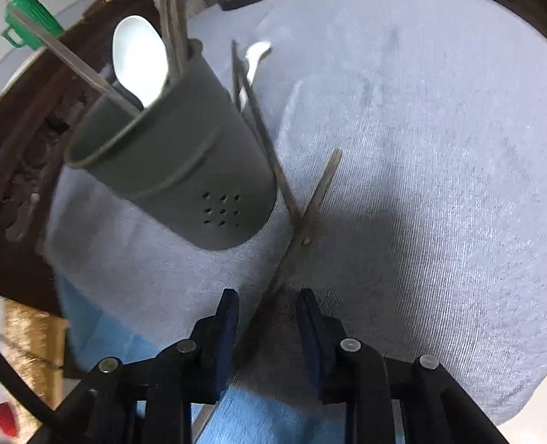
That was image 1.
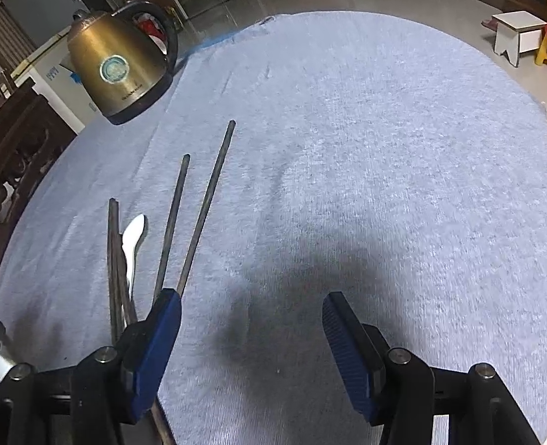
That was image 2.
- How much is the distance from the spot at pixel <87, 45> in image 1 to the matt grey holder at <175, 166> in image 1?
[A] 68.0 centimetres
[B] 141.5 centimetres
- A
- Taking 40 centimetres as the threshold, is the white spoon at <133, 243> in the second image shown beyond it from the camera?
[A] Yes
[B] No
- B
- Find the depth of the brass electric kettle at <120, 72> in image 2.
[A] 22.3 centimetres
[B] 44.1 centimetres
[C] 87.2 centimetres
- B
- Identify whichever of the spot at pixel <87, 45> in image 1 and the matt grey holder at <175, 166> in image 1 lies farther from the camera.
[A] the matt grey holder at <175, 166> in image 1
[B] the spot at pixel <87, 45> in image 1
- B
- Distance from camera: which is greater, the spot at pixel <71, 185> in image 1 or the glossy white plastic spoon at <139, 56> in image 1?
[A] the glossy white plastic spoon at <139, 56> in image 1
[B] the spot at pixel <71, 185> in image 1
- B
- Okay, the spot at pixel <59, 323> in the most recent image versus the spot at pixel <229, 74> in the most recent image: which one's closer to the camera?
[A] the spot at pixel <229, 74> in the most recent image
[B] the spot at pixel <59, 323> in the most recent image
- B
